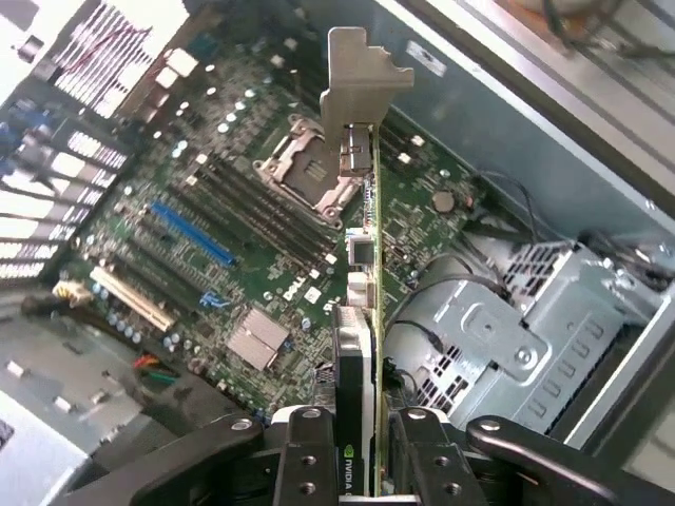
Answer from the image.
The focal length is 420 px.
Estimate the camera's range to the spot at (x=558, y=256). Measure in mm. 333
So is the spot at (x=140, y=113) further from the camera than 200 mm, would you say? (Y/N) Y.
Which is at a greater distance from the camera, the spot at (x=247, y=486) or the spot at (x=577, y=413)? spot at (x=577, y=413)
